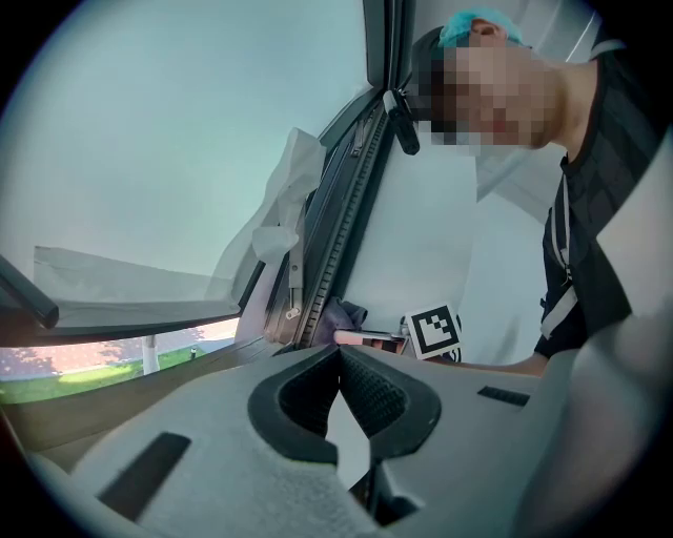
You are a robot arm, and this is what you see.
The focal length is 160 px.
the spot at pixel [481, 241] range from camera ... 30 cm
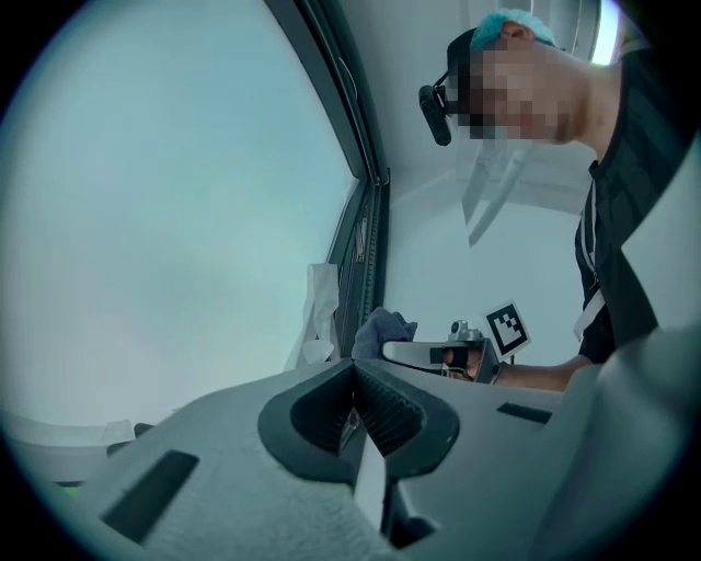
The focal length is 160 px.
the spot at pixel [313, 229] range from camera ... 42 cm
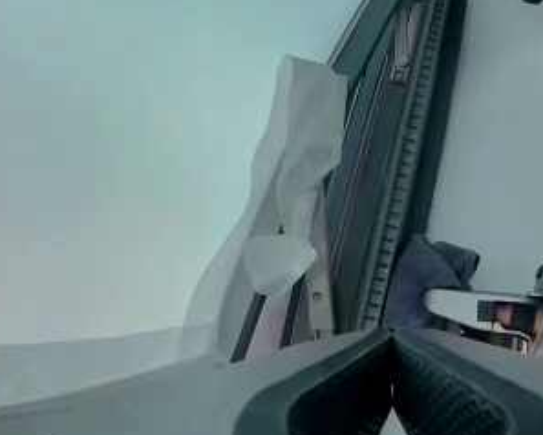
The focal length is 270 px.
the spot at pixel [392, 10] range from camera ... 32 cm
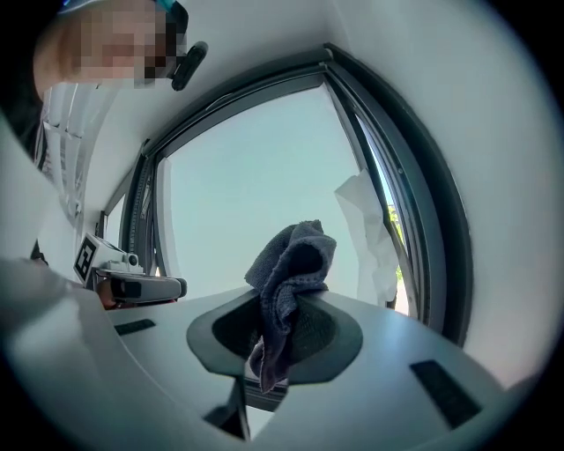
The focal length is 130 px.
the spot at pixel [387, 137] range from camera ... 16 cm
